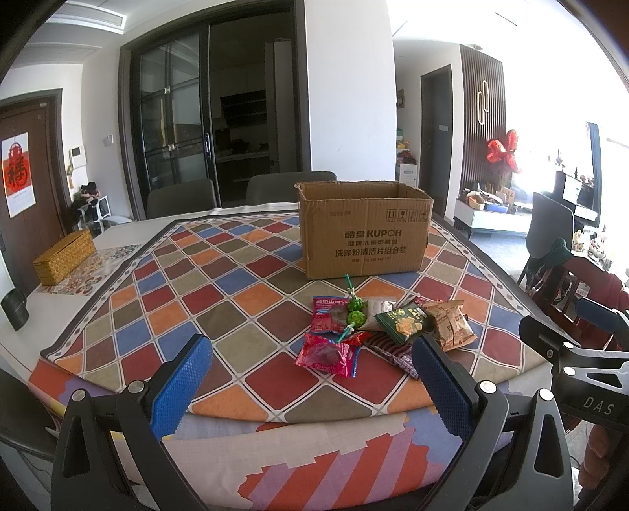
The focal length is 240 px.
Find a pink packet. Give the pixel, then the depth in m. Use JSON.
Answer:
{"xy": [328, 354], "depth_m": 0.263}

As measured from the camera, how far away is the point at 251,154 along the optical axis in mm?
3188

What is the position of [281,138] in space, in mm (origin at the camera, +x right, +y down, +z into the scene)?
(-227, -967, 1622)

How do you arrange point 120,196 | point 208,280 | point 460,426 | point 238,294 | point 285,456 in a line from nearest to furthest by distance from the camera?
point 460,426 → point 285,456 → point 238,294 → point 208,280 → point 120,196

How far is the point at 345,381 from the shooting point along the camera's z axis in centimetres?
25.8

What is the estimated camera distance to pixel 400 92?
329.9 cm

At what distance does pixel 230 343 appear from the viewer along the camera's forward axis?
12.41 inches

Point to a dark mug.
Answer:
(14,311)

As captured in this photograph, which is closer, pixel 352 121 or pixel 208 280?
pixel 208 280

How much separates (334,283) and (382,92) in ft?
5.038

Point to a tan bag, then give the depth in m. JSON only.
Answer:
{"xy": [450, 322], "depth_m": 0.282}

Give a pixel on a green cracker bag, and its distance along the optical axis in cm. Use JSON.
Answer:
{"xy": [401, 322], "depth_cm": 29.3}

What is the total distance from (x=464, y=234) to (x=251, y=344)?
8.963 feet

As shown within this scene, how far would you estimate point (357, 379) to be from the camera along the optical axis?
25.8cm

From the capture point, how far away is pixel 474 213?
2.022 m

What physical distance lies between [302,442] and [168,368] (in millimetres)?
183

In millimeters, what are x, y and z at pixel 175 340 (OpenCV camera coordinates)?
(-208, 111, 316)

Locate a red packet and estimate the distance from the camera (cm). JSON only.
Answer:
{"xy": [328, 313], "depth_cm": 34.3}

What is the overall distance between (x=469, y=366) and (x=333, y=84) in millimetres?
1664

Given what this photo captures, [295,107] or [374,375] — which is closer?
[374,375]

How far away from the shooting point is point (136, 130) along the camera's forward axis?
137.2cm

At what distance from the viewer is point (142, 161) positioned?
152.2 cm

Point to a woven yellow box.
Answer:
(65,256)
